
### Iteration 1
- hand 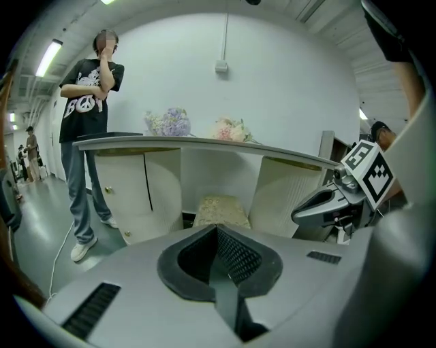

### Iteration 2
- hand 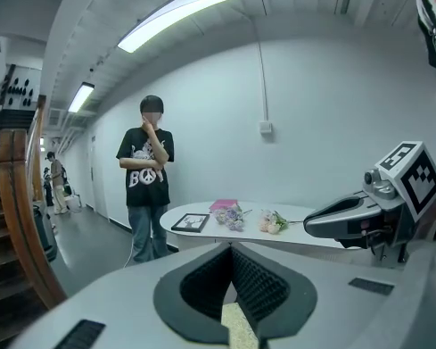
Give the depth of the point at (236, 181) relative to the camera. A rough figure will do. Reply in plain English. 42 inches from the camera.
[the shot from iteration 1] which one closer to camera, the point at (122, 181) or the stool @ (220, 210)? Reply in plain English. Should be the point at (122, 181).
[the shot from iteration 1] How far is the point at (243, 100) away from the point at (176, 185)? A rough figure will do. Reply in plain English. ~29 inches
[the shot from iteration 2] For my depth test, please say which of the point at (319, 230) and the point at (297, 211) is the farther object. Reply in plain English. That would be the point at (297, 211).
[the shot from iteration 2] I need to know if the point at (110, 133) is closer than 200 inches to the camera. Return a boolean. True
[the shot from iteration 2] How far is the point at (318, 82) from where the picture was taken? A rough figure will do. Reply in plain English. Maybe 29 inches.
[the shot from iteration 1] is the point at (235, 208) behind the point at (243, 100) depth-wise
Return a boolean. False
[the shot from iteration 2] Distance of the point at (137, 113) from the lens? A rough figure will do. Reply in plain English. Looks like 65 inches.
